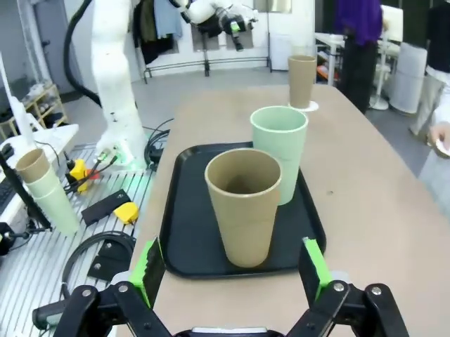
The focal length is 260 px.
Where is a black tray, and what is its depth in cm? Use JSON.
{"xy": [184, 210], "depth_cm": 45.2}
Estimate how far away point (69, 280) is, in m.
0.495
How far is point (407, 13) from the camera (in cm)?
294.5
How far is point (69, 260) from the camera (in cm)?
53.3
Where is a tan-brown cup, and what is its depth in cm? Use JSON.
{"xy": [243, 203], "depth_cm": 25.2}
